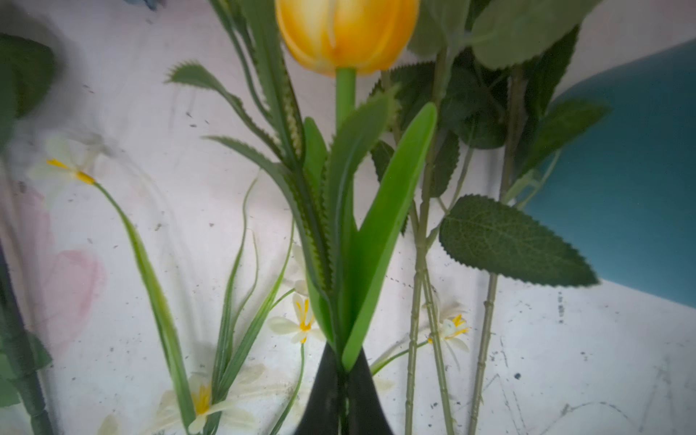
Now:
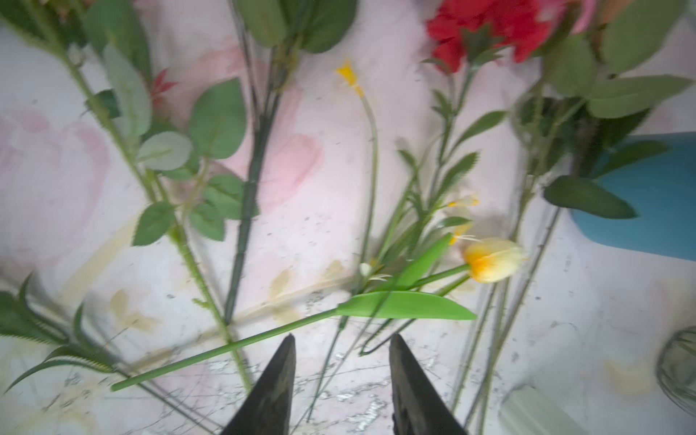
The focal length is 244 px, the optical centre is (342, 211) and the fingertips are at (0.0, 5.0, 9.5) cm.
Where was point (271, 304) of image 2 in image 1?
out of view
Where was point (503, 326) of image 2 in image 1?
[463, 429]
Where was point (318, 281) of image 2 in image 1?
[154, 420]
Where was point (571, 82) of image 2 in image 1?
[430, 29]
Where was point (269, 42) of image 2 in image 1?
out of view
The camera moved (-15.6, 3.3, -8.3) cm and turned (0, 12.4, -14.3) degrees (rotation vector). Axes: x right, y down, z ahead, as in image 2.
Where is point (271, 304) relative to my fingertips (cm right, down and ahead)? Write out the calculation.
Same point in image 1: out of view, so can't triangulate
Estimated depth ≈ 20.0 cm
Right of the camera ≈ -5.8 cm
Down from the camera ≈ 7.1 cm
From the fingertips = (right, down, depth) - fingertips = (-5.8, 7.1, 20.0) - (0.0, 5.0, 9.5) = (-5.8, 2.1, 10.5) cm
Between the fingers? no
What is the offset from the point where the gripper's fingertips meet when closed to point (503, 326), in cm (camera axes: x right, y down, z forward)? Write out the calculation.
Same point in image 1: (463, 429)
Lens distortion: small
With the camera's turn undone = (463, 429) rotated by (0, -12.4, 14.3) degrees = (351, 432)
Disparity in x = 351 - 503 = -152 px
Pixels from centre = 351 - 342 = 9 px
Depth = (focal length * move right - pixels from centre * move ahead) / disparity = (244 * (-15.6) - 9 * (-8.3)) / (-152) = (-3806.4 - (-74.7)) / (-152) = -3731.7 / (-152) = 24.6 cm
Right of the camera ≈ 16.2 cm
Down from the camera ≈ 10.8 cm
From the fingertips = (right, down, depth) - fingertips = (16.2, 10.8, 24.6) - (0.0, 5.0, 9.5) = (16.2, 5.8, 15.1) cm
Between the fingers? no
